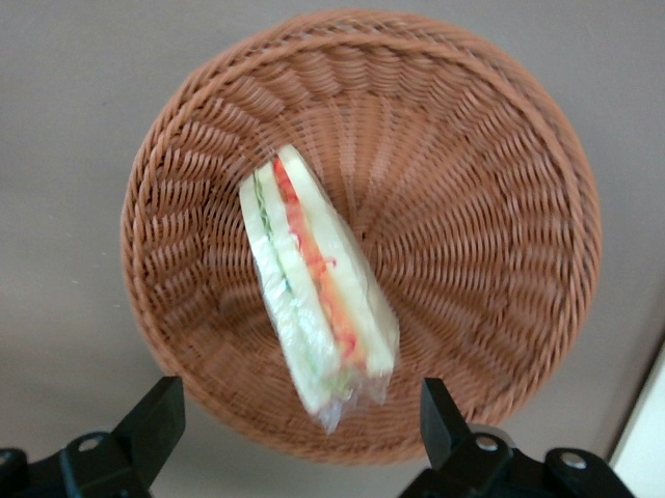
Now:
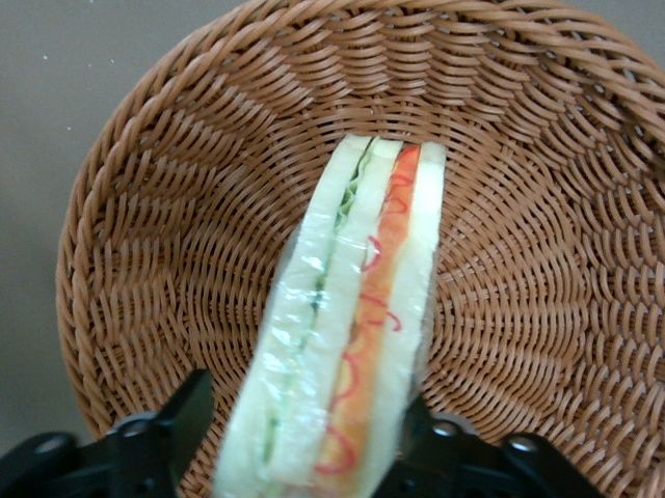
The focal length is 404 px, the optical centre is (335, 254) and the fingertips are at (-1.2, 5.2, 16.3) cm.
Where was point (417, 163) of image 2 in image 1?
[283, 166]
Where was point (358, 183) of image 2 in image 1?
[264, 206]
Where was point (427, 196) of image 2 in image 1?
[301, 182]
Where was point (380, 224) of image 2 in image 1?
[287, 219]
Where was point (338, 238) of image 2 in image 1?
[273, 246]
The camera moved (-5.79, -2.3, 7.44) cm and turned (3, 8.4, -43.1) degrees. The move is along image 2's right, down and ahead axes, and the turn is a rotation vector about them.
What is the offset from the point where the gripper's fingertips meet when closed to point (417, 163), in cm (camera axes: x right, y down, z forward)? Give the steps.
Match in image 1: (283, 166)
Lens distortion: small
Without the rotation = (283, 166) rotated by (-3, -8.4, 43.1) degrees = (296, 152)
Disparity in x = 296 - 417 = -121 px
Pixels from centre = 296 - 335 = -39 px
Depth = (focal length * move right - pixels from centre * move ahead) / disparity = (404 * (-5.79) - (-39) * 7.44) / (-121) = (-2339.16 - (-290.16)) / (-121) = -2049 / (-121) = 16.9 cm
Right of the camera = (x - centre x) * depth / focal length = (417 - 335) * 16.9 / 404 = 3.4 cm
Down from the camera = (y - centre y) * depth / focal length = (163 - 254) * 16.9 / 404 = -3.8 cm
From the fingertips = (right, down, depth) - fingertips = (3.4, -3.8, 16.9) - (-1.2, 5.2, 16.3) = (4.6, -9.0, 0.6) cm
Would the fingertips close on that exact spot? no
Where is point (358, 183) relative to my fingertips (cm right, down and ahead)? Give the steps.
Match in image 1: (264, 206)
Lens distortion: small
Without the rotation = (264, 206) rotated by (-3, -8.4, 43.1) degrees = (254, 167)
Disparity in x = 254 - 358 = -104 px
Pixels from centre = 254 - 335 = -81 px
Depth = (focal length * move right - pixels from centre * move ahead) / disparity = (404 * (-5.79) - (-81) * 7.44) / (-104) = (-2339.16 - (-602.64)) / (-104) = -1736.52 / (-104) = 16.7 cm
Right of the camera = (x - centre x) * depth / focal length = (358 - 335) * 16.7 / 404 = 1.0 cm
Down from the camera = (y - centre y) * depth / focal length = (183 - 254) * 16.7 / 404 = -2.9 cm
From the fingertips = (right, down, depth) - fingertips = (1.0, -2.9, 16.7) - (-1.2, 5.2, 16.3) = (2.2, -8.1, 0.4) cm
Would the fingertips close on that exact spot? no
